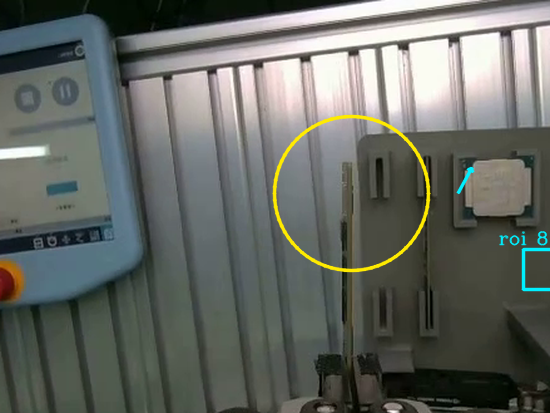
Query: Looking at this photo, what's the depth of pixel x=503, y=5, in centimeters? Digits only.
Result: 37.2
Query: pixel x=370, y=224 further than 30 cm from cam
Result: yes
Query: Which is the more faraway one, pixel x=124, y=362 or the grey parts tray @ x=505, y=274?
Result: pixel x=124, y=362
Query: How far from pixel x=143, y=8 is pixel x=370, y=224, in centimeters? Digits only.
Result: 110.9
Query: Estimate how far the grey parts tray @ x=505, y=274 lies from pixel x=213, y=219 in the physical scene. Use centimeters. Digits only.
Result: 24.6
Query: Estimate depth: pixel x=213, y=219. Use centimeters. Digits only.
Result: 43.3
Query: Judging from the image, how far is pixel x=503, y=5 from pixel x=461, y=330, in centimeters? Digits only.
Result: 26.0
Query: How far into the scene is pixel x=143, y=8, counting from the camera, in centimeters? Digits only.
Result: 128.8
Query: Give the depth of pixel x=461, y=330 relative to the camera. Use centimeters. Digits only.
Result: 38.9
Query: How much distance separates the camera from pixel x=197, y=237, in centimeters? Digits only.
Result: 43.8
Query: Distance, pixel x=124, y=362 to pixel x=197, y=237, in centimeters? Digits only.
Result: 14.2
